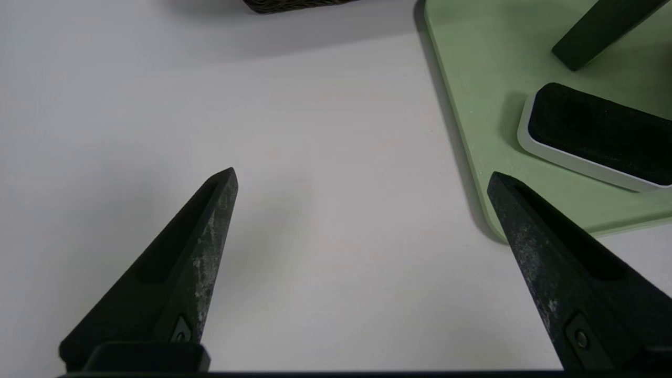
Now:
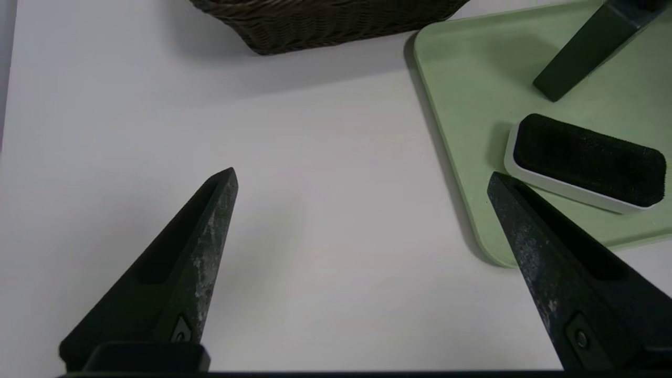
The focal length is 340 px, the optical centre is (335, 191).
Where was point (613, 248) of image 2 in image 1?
[628, 228]
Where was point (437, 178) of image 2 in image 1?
[445, 150]
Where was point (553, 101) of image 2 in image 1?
[573, 70]
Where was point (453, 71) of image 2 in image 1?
[467, 36]
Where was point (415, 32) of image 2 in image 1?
out of view
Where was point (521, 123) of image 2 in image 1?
[537, 93]
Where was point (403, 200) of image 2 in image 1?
[409, 172]
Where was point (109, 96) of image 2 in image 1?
[97, 56]
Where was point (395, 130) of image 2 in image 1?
[402, 99]
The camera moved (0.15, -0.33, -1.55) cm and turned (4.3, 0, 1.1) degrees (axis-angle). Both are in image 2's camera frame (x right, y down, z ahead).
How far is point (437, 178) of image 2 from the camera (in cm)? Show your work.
In image 1: (445, 150)
Lens distortion: small
Corrected for the turn = (445, 150) rotated by (-4.3, 0, -1.1) degrees = (444, 174)
Parallax in x = 444 - 437 = 7 px, too small to triangulate
Depth by eye: about 32.4 cm
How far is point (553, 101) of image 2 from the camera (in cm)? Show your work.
In image 1: (573, 70)
Lens distortion: small
Corrected for the turn = (573, 70) rotated by (-4.3, 0, -1.1) degrees = (565, 94)
Parallax in x = 565 - 553 = 12 px
Pixels from centre = 565 - 335 = 230 px
Depth = (focal length * move right - pixels from centre * move ahead) / parallax = (340 * 0.15 - 230 * (-1.55)) / 12 = (51 - (-356.5)) / 12 = 407.5 / 12 = 34.0 cm
